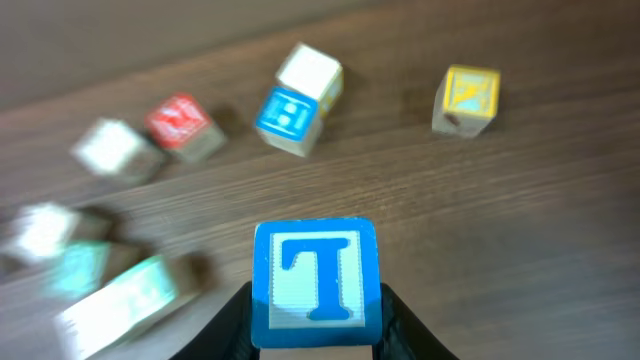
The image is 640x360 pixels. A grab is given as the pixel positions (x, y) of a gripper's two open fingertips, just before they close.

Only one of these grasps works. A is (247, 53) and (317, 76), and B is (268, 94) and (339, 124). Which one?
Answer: B

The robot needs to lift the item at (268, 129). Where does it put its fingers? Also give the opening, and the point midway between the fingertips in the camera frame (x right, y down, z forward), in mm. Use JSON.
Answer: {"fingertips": [[252, 114], [359, 102]], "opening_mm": 78, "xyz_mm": [-8, -51, 232]}

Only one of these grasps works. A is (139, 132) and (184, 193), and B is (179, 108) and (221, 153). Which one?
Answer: B

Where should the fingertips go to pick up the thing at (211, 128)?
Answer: [[178, 186], [203, 89]]

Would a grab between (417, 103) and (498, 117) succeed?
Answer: Yes

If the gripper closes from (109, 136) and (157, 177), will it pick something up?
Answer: Yes

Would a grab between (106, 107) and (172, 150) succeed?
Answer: No

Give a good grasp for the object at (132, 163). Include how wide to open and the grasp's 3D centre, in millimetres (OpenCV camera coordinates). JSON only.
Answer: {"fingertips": [[121, 111], [142, 210]], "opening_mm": 83, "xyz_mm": [-135, -15, 236]}

